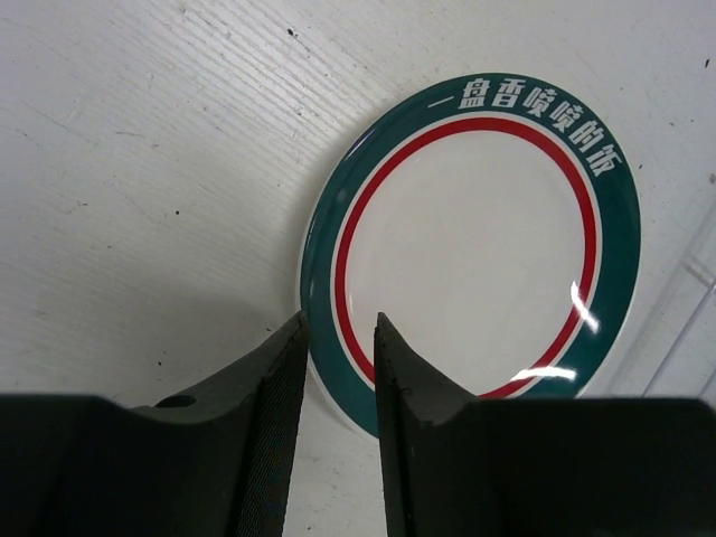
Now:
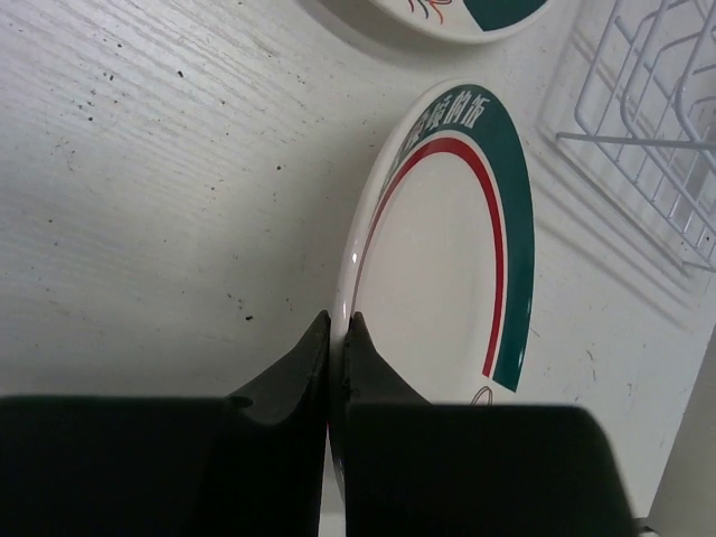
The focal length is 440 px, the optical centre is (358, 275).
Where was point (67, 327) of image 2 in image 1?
out of view
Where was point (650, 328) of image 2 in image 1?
out of view
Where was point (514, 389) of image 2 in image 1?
out of view
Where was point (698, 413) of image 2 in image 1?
out of view
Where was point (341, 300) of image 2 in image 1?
moved
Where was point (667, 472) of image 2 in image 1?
out of view
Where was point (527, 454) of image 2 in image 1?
on the gripper
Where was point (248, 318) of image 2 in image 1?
out of view
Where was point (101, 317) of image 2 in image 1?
out of view
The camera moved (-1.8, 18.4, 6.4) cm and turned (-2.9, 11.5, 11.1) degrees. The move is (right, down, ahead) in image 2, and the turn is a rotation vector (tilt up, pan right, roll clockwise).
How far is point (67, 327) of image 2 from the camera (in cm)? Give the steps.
In image 1: out of view, so can't triangulate
Depth ≈ 15.0 cm
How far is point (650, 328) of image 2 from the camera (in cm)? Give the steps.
In image 1: out of view, so can't triangulate
Depth ≈ 39.0 cm
